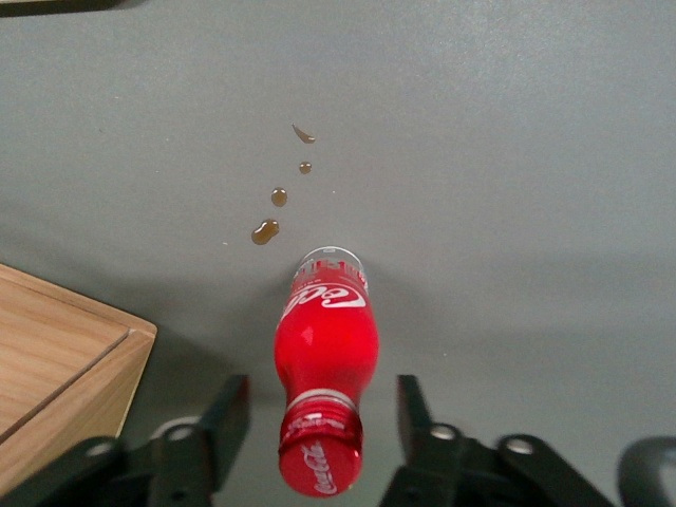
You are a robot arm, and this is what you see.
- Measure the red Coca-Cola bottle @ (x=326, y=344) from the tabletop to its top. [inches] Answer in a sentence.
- In this pose, the height of the red Coca-Cola bottle @ (x=326, y=344) is 7.4 in.
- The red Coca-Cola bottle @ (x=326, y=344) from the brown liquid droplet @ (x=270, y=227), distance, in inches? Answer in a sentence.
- From the red Coca-Cola bottle @ (x=326, y=344) to the brown liquid droplet @ (x=270, y=227) it is 5.5 in.
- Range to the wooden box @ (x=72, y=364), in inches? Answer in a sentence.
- The wooden box @ (x=72, y=364) appears at a camera distance of 9.2 in.
